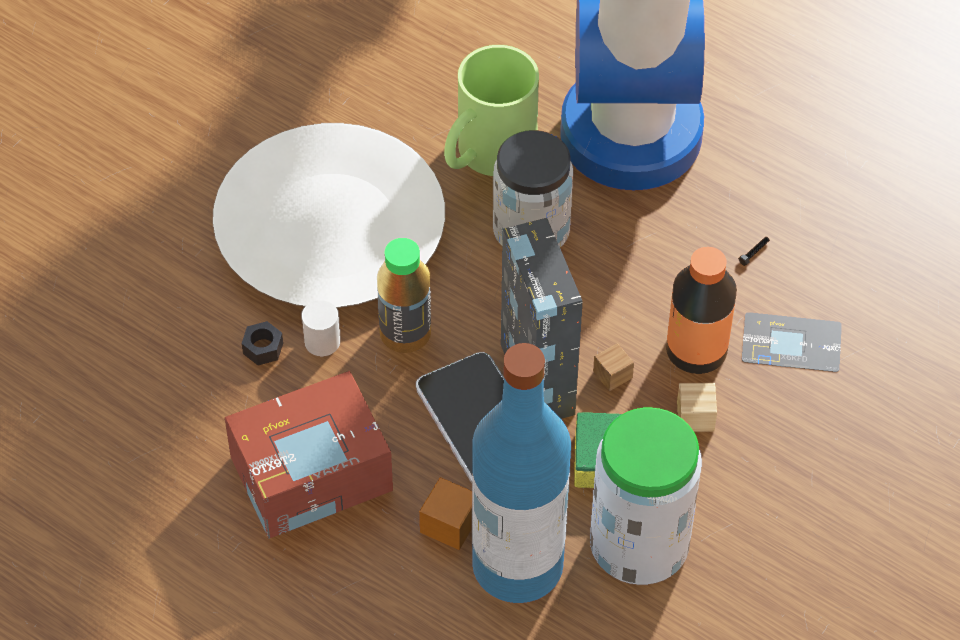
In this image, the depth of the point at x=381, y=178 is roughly 2.23 metres.
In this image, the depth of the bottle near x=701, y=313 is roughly 2.04 metres.
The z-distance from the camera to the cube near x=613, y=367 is 2.09 metres.
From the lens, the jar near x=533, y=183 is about 2.10 metres away.
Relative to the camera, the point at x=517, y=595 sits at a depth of 1.97 metres.
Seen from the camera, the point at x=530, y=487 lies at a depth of 1.84 metres.
